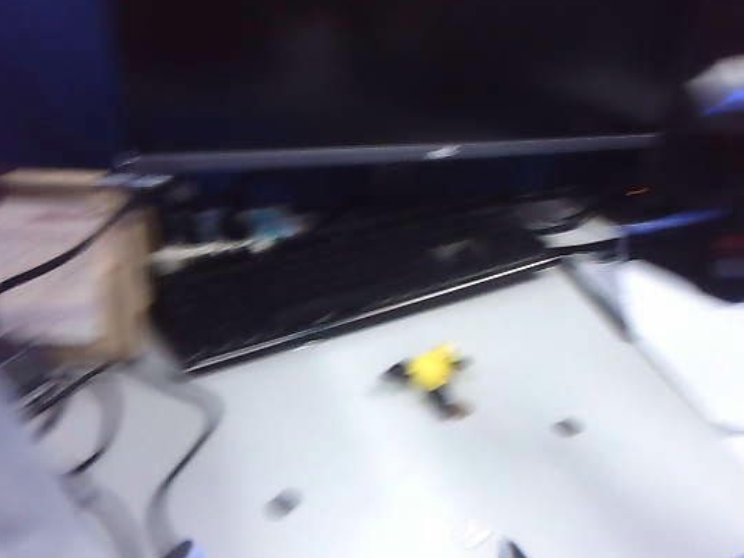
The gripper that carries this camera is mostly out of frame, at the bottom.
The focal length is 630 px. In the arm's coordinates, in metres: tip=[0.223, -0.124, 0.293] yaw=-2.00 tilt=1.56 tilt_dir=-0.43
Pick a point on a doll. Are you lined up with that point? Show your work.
Doll: pixel (432, 367)
Where the gripper would land if it went straight down: below the picture
Offset right in the picture ≈ 0.041 m
Offset up in the picture ≈ 0.379 m
Picture right, in the arm's axes = (cos(yaw), sin(yaw)) = (cos(-2.00), sin(-2.00)) = (-0.416, -0.909)
Picture up, in the arm's axes = (-sin(yaw), cos(yaw)) = (0.909, -0.416)
Move = offset right · picture right + offset up · picture up = 0.041 · (-0.416, -0.909) + 0.379 · (0.909, -0.416) = (0.327, -0.195) m
Target = tip + move = (0.223, -0.124) + (0.327, -0.195) = (0.550, -0.319) m
Distance to move = √(0.327² + (-0.195)²) = 0.381 m
Lined up (within 0.02 m)? 0.381 ≥ 0.02, so no
